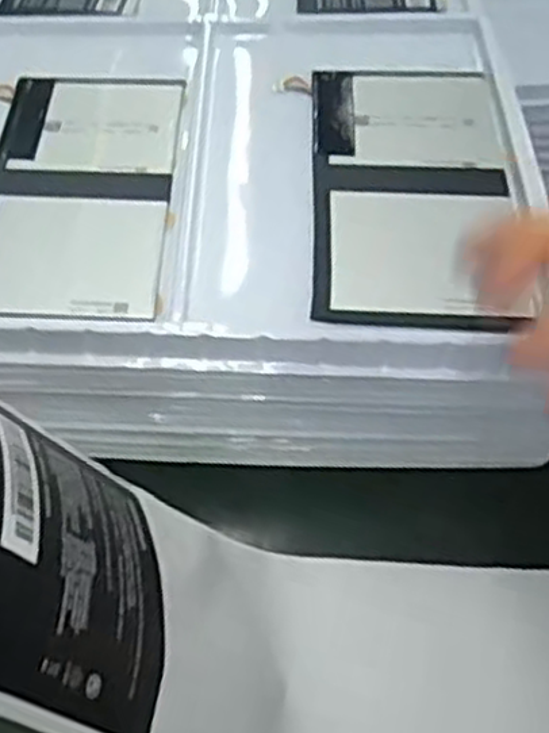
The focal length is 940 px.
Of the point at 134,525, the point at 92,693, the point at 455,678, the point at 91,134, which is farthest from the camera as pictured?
the point at 91,134

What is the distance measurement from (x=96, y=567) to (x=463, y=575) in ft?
0.582

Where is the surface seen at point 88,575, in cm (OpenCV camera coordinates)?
(-5.1, 5.6, 26.6)

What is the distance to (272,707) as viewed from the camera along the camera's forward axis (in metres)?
0.345

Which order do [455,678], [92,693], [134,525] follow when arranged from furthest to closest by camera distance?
[455,678], [134,525], [92,693]

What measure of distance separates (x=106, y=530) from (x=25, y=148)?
241 millimetres

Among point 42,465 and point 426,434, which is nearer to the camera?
point 42,465

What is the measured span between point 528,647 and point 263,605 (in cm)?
10.4

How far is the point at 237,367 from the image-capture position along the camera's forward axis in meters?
0.392

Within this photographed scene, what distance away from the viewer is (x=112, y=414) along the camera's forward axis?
41.6 cm

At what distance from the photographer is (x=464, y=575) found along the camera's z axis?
15.64 inches

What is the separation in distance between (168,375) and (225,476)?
71 millimetres

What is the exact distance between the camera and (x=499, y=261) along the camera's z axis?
0.332 meters

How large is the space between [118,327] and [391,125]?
0.607ft

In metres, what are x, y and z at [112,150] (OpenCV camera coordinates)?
(-0.081, -0.108, 0.462)

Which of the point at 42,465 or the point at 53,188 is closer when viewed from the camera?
the point at 42,465

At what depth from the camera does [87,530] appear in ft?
0.898

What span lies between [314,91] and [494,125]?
0.303 feet

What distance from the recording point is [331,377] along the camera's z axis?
396 mm

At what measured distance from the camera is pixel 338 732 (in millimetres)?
353

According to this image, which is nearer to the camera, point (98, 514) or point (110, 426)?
point (98, 514)

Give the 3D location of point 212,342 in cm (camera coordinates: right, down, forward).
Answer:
(-2.5, -1.0, 38.7)

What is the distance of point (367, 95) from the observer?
0.485 metres
